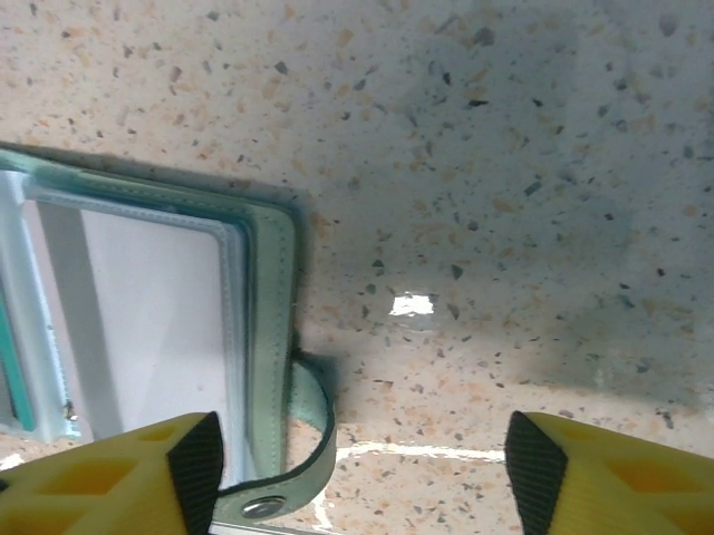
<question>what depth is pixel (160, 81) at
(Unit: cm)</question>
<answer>10.0 cm.</answer>
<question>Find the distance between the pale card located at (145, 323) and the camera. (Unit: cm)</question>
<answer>12.8 cm.</answer>
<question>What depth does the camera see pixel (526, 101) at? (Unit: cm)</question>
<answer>8.3 cm.</answer>
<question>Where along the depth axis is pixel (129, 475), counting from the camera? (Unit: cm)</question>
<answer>6.5 cm.</answer>
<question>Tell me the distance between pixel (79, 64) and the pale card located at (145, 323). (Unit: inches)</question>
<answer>2.7 in.</answer>
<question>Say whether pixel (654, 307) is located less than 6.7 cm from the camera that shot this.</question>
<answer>No.</answer>
